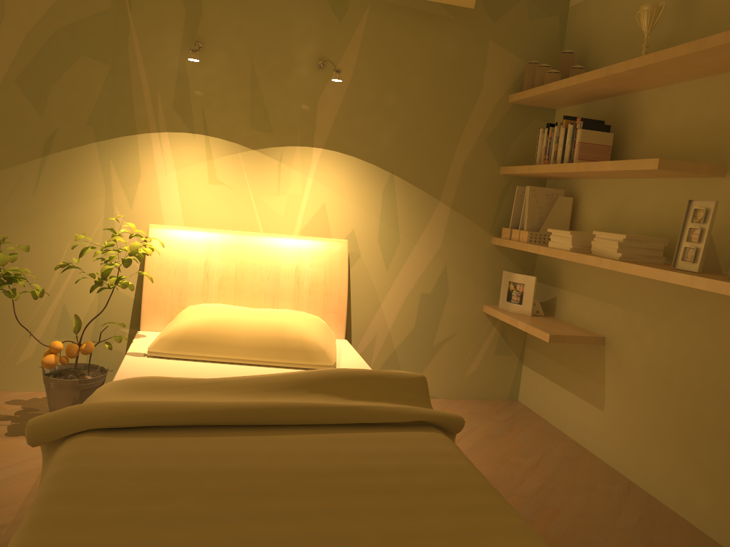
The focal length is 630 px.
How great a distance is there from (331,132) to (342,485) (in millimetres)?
2208

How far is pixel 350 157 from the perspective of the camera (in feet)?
11.1

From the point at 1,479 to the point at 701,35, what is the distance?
3.18 meters

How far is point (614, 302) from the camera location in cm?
299

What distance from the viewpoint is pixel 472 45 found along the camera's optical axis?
3.46 meters

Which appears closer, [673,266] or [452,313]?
[673,266]

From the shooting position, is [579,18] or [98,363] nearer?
[98,363]

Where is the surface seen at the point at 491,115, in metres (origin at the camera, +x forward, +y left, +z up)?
(3.55, -0.71, 0.89)

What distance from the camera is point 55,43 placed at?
2993 mm

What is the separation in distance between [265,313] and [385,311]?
0.88 metres

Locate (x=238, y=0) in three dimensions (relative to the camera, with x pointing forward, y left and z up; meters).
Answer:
(3.15, 0.63, 1.36)

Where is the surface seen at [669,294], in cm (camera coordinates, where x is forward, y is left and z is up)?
(265, -127, -9)

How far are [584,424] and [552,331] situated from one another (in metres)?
0.53

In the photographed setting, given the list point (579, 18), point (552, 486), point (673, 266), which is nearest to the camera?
point (673, 266)

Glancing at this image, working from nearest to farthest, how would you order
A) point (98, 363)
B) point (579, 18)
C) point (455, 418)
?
point (455, 418) → point (98, 363) → point (579, 18)

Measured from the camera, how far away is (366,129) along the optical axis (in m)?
3.39

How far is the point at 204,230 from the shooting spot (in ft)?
10.5

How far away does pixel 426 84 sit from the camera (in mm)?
3436

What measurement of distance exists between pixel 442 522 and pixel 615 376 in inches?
72.2

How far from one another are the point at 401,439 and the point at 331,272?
1.55 metres

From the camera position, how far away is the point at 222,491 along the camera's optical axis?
1459 millimetres

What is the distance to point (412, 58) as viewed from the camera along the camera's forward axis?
340cm

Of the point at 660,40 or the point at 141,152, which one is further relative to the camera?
the point at 141,152
